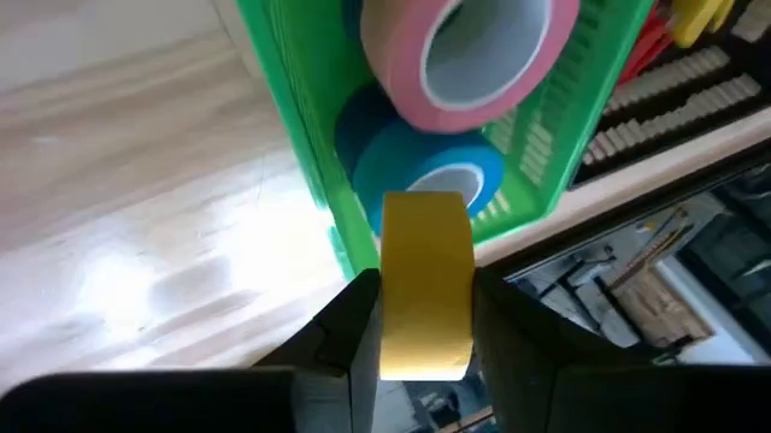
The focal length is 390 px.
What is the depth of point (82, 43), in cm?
11.8
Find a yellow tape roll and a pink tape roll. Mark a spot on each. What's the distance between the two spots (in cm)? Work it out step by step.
Yellow tape roll: pixel (427, 247), depth ≈ 10.3 cm
Pink tape roll: pixel (455, 72), depth ≈ 12.7 cm
Difference in the image plane ≈ 5.6 cm
Depth difference = 12.7 − 10.3 = 2.4 cm
Total distance = √(difference in the image plane² + depth difference²) = √(5.6² + 2.4²) = 6.1 cm
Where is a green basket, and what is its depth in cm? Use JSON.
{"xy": [311, 58], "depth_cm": 14.7}
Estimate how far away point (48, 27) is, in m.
0.112
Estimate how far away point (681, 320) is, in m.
3.230
